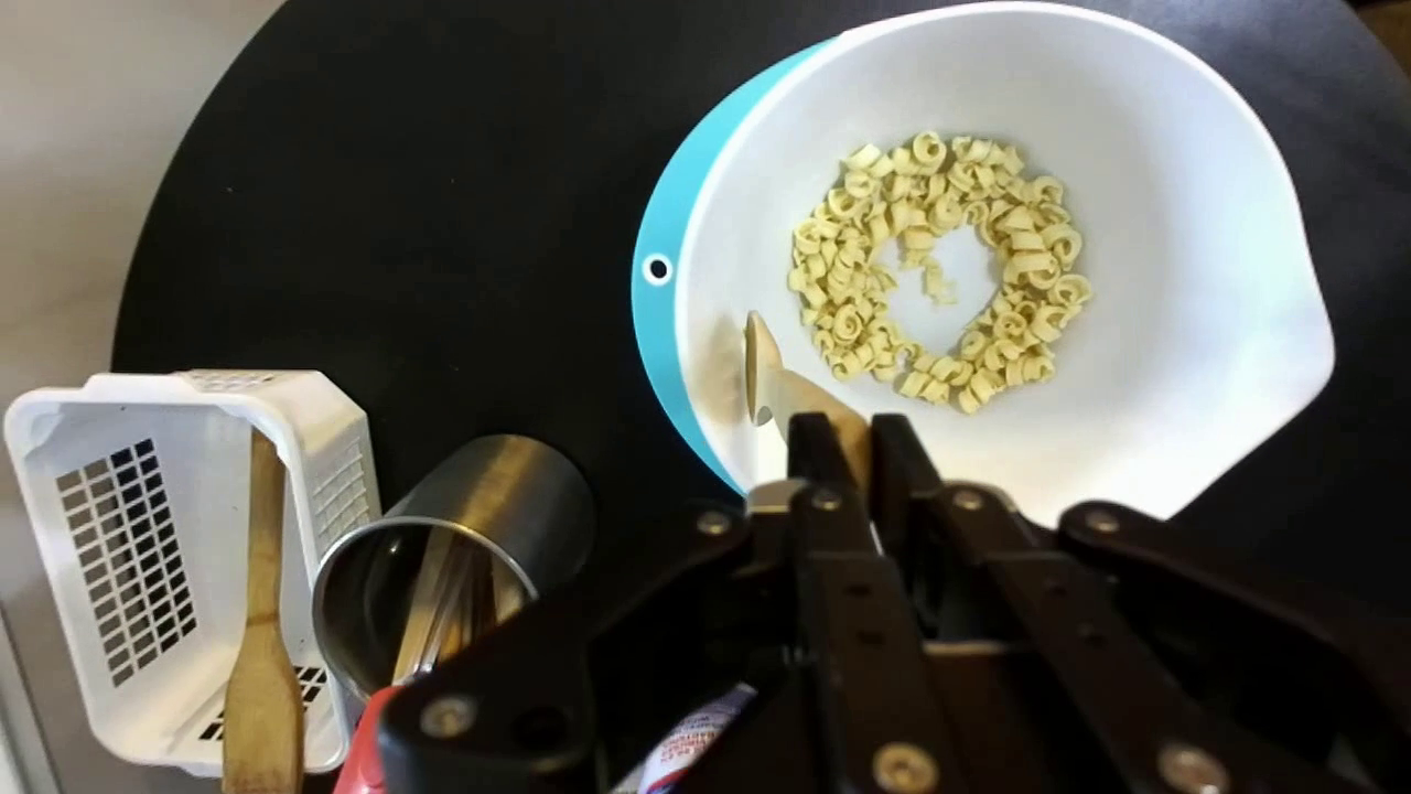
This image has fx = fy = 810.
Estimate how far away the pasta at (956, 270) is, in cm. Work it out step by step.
Real span ≈ 18.2 cm
Opposite edges: (796, 227), (1085, 305)
Span in the image = √((1085 − 796)² + (305 − 227)²) = 299 px
Distance from the camera = focal length × real span / span in the image = 810 × 18.2 / 299 = 49.3 cm
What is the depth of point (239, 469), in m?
0.63
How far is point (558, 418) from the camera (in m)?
0.60
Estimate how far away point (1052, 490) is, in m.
0.45
